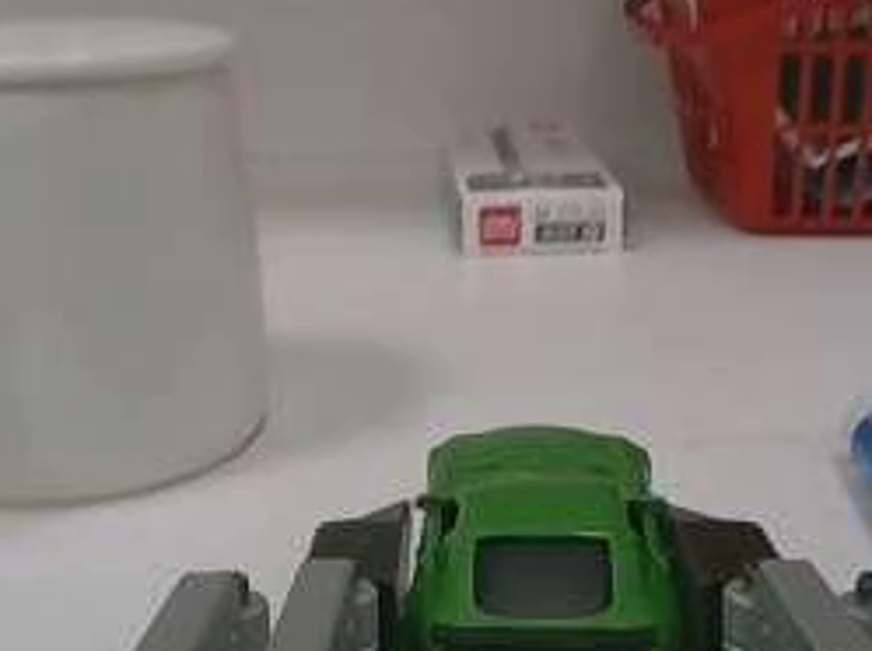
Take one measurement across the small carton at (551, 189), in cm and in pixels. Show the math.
Actual size ≈ 5.9 cm
Edge pixels: (453, 189), (621, 189)
Apparent size = 621 - 453 = 168 px
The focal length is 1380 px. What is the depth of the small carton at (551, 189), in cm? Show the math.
Distance from the camera = focal length · actual size / apparent size = 1380 · 5.9 / 168 = 48.5 cm
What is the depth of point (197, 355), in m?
0.301
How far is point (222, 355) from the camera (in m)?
0.308
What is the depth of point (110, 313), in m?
0.285
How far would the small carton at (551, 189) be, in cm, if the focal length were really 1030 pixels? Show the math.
Distance from the camera = focal length · actual size / apparent size = 1030 · 5.9 / 168 = 36.2 cm
